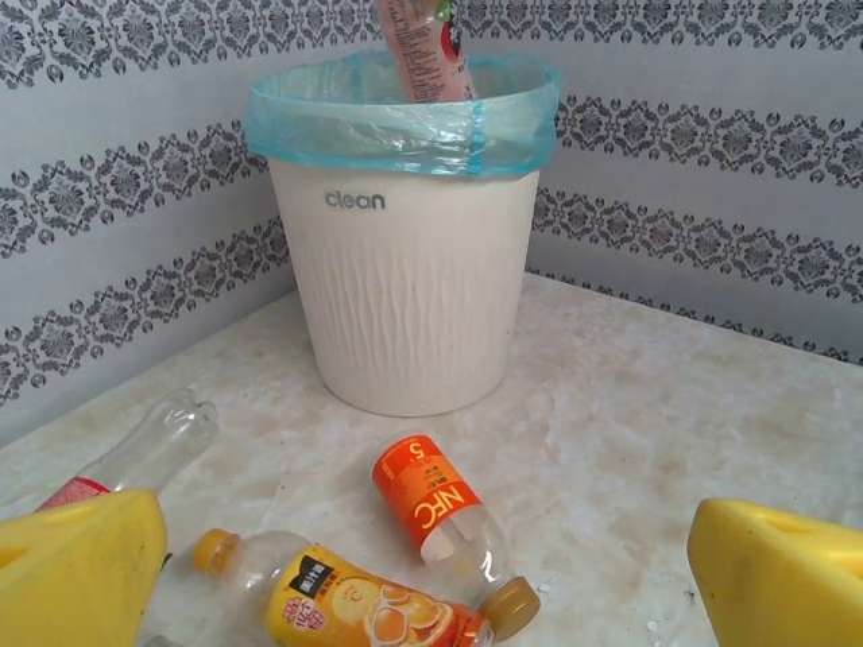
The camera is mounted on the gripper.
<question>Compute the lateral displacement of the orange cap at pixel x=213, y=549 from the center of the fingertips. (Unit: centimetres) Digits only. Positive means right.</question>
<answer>-14.6</answer>
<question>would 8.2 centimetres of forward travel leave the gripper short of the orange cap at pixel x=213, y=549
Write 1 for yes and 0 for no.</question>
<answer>1</answer>
